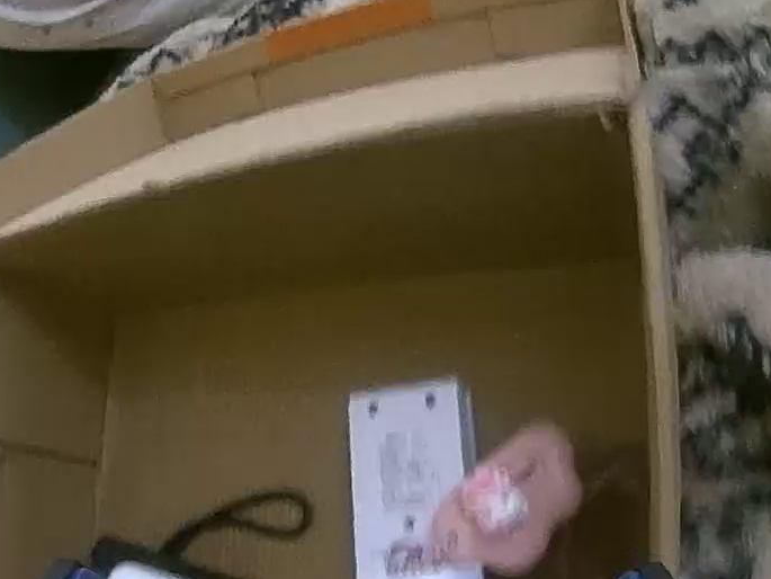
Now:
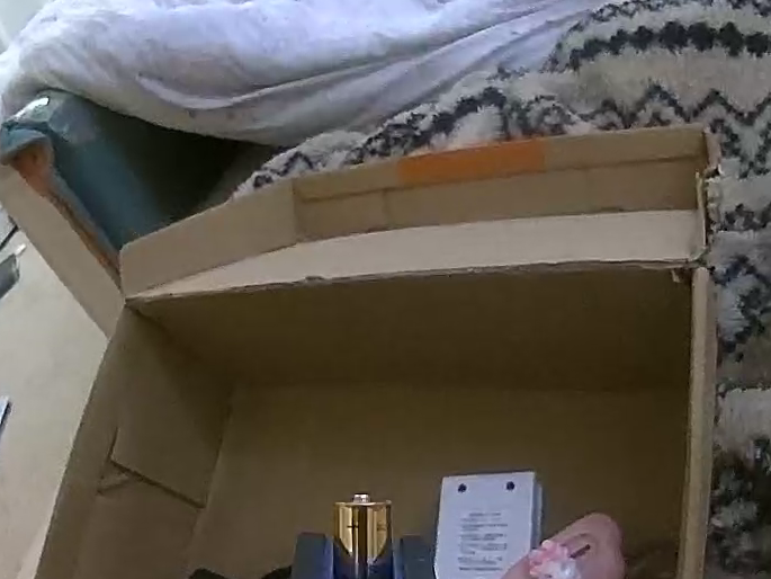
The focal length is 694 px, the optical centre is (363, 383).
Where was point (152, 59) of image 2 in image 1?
out of view
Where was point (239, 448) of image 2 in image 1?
[127, 391]
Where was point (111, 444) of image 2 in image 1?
out of view
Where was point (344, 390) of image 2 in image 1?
[231, 306]
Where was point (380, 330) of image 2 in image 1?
[250, 234]
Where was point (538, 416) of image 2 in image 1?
[456, 308]
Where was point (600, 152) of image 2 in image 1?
out of view
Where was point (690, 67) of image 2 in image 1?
out of view
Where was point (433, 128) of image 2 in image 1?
out of view
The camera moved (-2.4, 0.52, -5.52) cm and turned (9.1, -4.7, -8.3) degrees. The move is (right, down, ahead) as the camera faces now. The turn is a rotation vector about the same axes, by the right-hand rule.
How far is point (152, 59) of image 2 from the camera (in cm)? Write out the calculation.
Same point in image 1: out of view, so can't triangulate
Estimated depth ≈ 56.0 cm
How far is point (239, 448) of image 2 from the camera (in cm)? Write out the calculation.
Same point in image 1: (127, 391)
Lens distortion: too large to triangulate
Estimated depth ≈ 41.0 cm
